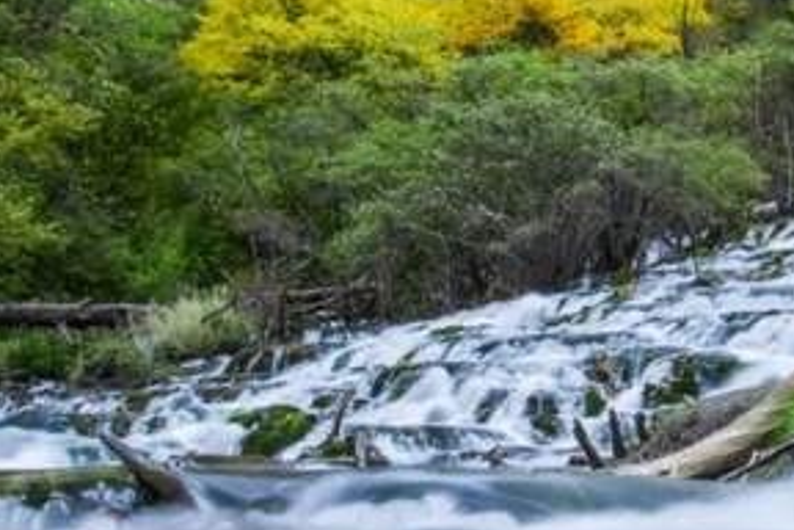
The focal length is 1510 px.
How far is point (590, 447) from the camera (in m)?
9.078
